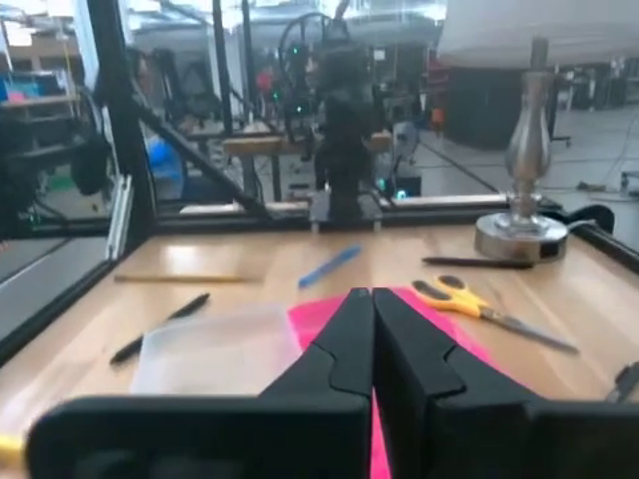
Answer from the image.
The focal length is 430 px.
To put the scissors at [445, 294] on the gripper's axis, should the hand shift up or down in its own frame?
Down.
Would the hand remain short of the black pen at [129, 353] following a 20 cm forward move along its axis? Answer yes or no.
Yes.
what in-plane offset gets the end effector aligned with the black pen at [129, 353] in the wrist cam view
Left by 20.5 cm and down by 19.7 cm.
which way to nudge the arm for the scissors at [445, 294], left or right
Right.
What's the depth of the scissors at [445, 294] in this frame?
49.9 cm.
